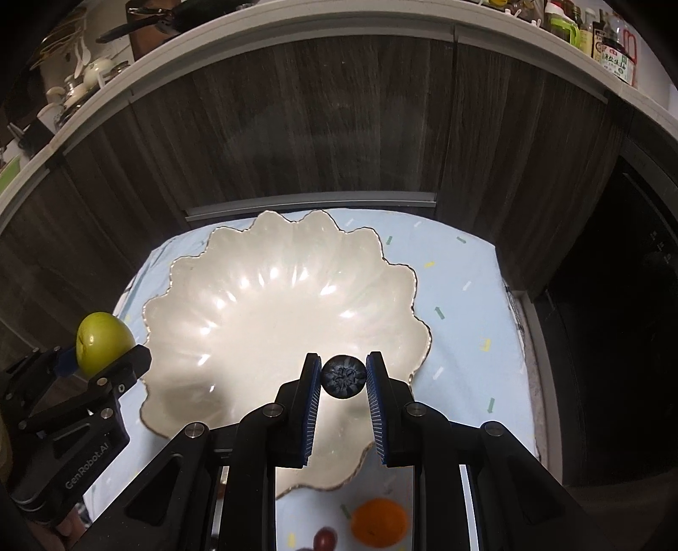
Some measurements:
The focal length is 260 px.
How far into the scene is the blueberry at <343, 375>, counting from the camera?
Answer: 0.117 metres
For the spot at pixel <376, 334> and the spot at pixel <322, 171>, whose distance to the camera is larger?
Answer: The spot at pixel <322, 171>
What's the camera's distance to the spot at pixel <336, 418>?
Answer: 0.214 metres
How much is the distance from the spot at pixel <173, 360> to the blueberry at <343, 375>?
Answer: 0.221 metres
